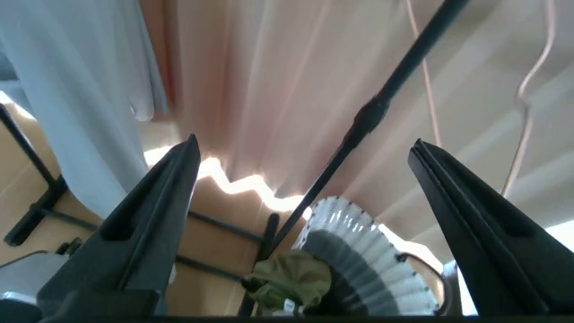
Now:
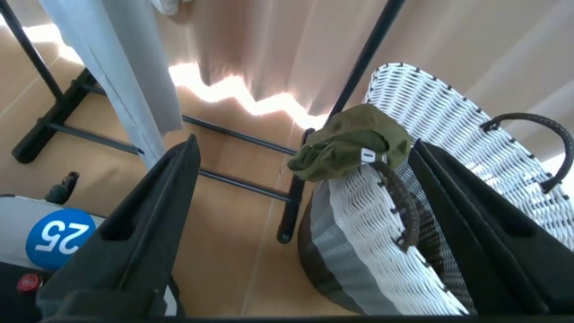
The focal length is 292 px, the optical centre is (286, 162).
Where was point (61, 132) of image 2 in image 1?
[49, 217]
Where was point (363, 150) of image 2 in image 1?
[286, 300]
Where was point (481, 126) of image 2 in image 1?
[396, 254]
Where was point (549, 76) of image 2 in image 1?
hidden
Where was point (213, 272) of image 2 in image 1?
out of view
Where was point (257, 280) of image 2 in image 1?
out of view
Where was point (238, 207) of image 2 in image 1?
[203, 287]
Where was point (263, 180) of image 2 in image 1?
[228, 261]
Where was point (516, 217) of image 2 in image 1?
on the gripper
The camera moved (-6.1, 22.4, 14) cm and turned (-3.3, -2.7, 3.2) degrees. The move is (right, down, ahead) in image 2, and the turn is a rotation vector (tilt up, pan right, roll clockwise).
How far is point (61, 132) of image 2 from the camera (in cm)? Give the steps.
Same point in image 1: (49, 217)
Lens distortion: small
With the camera's turn undone = (49, 217) rotated by (3.3, 2.7, -3.2) degrees = (76, 210)
Disparity in y = 210 − 132 = 78 px
Pixels from centre = 210 − 162 = 48 px
Depth = (focal length × move down − pixels from centre × move ahead) / disparity = (292 × 22.4 − 48 × 14) / 78 = (6540.8 − 672) / 78 = 5868.8 / 78 = 75.2 cm
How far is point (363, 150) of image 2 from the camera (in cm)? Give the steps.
Same point in image 1: (286, 300)
Lens distortion: small
With the camera's turn undone = (286, 300) rotated by (3.3, 2.7, -3.2) degrees = (307, 280)
Disparity in y = 280 − 150 = 130 px
Pixels from centre = 280 − 162 = 118 px
Depth = (focal length × move down − pixels from centre × move ahead) / disparity = (292 × 22.4 − 118 × 14) / 130 = (6540.8 − 1652) / 130 = 4888.8 / 130 = 37.6 cm
